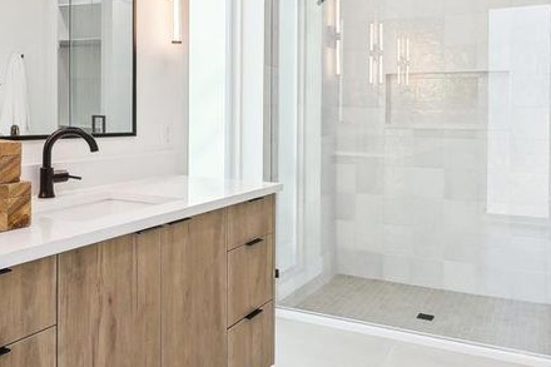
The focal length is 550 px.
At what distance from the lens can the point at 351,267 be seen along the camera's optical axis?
11.5 ft

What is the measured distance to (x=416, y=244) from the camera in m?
3.32

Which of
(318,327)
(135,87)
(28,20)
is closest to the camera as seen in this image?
(28,20)

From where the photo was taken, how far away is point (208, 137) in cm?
325

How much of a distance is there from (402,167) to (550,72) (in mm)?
969

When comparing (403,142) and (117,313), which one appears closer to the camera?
(117,313)

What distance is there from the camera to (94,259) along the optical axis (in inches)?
49.6

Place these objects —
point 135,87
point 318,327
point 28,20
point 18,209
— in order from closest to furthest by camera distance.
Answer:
point 18,209 < point 28,20 < point 135,87 < point 318,327

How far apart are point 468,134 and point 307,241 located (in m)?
1.17

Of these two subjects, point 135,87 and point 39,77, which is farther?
point 135,87

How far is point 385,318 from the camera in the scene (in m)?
3.05

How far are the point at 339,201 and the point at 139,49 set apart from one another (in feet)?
5.77

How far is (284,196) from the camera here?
11.3 feet

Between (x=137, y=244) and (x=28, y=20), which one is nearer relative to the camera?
(x=137, y=244)

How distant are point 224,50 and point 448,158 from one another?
146cm

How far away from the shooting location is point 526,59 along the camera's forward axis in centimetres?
294

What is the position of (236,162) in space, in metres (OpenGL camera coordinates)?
(-0.23, 0.13, -3.18)

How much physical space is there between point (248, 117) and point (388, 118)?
859 millimetres

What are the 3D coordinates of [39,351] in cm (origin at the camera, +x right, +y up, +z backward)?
(-48, -34, -114)

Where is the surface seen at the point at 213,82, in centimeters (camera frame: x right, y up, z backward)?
(-37, 61, -321)

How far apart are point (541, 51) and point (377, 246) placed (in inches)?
57.7

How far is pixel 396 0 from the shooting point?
3239 mm

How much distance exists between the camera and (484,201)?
315cm
